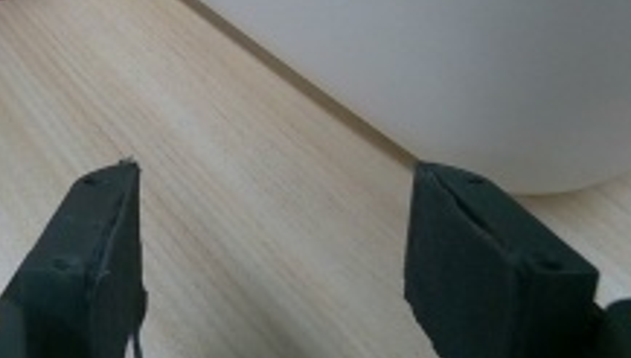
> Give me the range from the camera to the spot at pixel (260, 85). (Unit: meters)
0.164 meters
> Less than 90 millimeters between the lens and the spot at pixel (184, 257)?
No
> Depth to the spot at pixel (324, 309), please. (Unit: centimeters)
13.3 centimeters
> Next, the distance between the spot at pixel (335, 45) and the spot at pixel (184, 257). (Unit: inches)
2.2 inches
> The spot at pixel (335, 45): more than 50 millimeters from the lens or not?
Yes
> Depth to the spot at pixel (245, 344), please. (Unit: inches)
5.1 inches
